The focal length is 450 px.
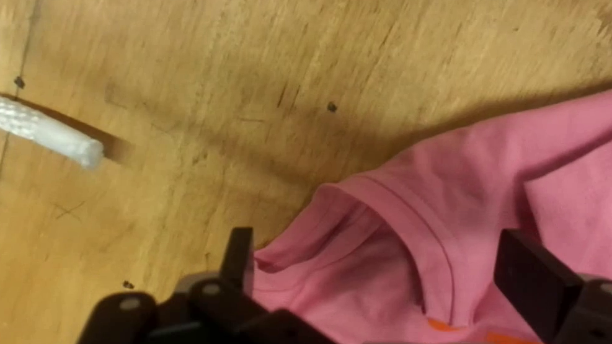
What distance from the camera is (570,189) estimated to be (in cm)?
18.8

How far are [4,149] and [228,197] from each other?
0.11m

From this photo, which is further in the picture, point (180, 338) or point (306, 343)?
point (180, 338)

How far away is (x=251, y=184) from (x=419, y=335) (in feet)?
0.35

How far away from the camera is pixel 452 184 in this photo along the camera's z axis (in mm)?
191

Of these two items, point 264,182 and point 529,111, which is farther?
point 264,182

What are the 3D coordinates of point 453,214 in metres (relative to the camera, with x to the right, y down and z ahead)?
(0.061, 0.018, 0.191)

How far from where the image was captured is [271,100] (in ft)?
0.70

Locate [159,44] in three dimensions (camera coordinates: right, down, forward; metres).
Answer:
(-0.066, -0.057, 0.204)

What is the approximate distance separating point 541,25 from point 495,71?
2.6 centimetres

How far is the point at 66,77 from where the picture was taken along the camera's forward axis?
20.7cm

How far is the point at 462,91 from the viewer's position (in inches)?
8.41

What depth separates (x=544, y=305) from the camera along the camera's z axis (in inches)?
5.21

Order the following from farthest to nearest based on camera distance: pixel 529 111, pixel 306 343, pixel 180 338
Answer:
1. pixel 529 111
2. pixel 180 338
3. pixel 306 343

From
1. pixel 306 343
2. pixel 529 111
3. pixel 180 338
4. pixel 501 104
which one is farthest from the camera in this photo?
pixel 501 104

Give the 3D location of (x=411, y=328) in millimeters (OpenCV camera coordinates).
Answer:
(48, 72, 208)

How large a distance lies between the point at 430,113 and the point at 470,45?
34mm

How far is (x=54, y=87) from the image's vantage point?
209 millimetres

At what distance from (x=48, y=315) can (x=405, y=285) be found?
193mm

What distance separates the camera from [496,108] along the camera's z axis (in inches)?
8.52

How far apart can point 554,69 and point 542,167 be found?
5.0cm

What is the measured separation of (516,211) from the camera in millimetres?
195

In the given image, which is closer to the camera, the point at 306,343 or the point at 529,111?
the point at 306,343
